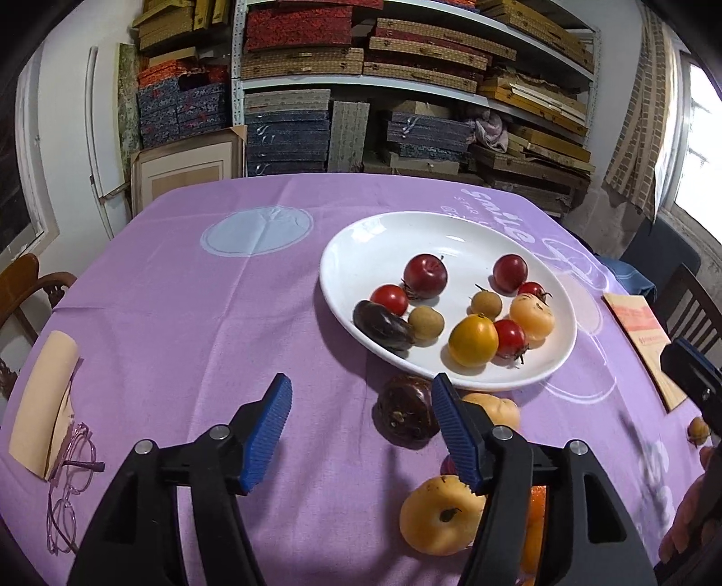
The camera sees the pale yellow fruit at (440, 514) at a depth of 10.2 cm.
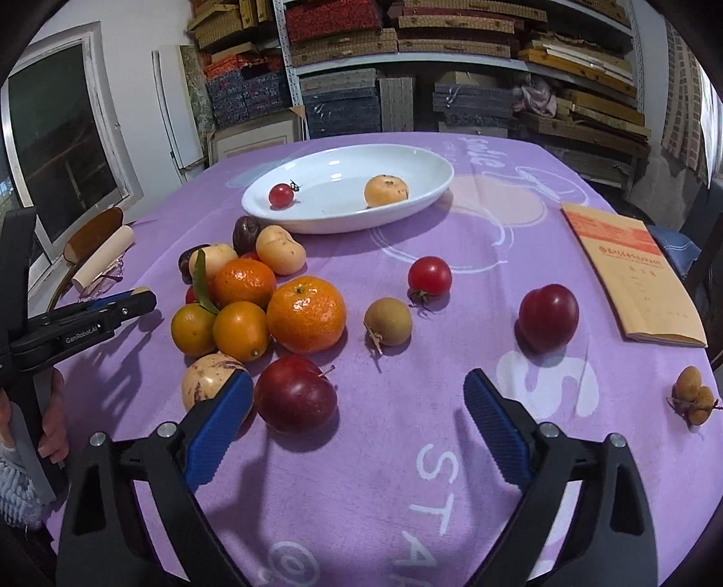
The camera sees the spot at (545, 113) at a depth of 89.6 cm.
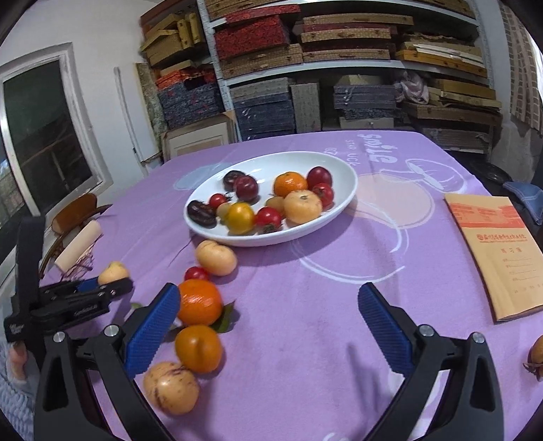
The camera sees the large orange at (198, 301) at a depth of 16.3 cm.
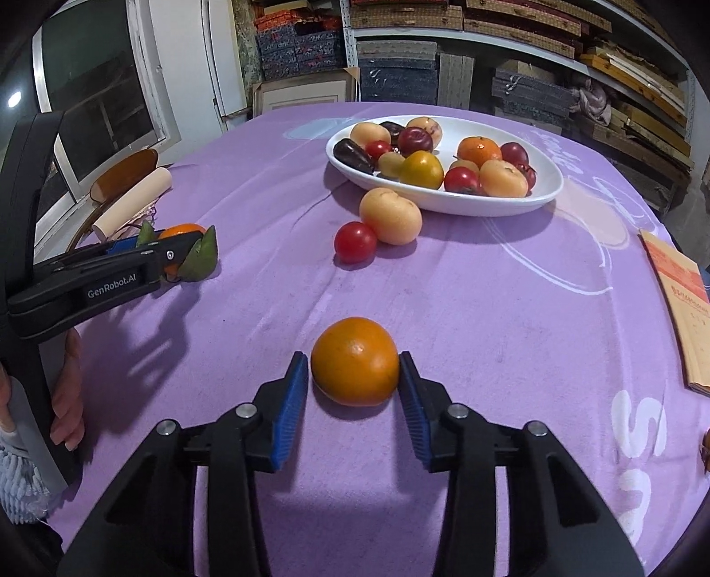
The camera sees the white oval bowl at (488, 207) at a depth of 17.0 cm.
